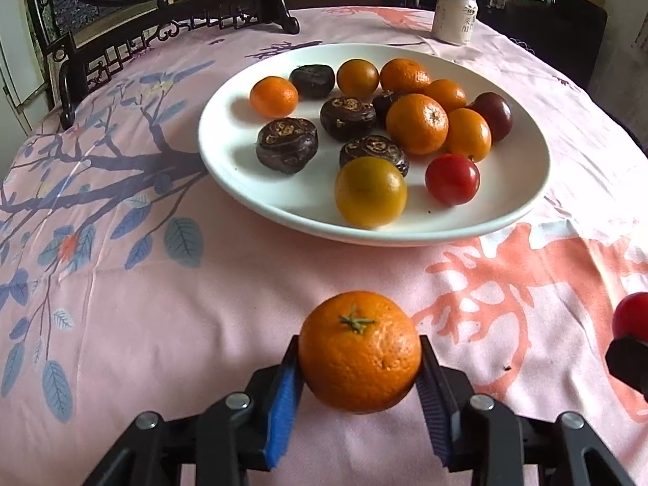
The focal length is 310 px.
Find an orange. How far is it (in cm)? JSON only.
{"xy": [359, 347], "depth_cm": 9.3}
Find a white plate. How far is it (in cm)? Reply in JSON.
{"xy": [515, 170], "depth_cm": 19.6}
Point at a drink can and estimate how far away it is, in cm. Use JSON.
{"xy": [456, 11], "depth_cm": 33.9}
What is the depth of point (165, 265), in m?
0.157
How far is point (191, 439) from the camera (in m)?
0.065
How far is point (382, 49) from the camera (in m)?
0.266
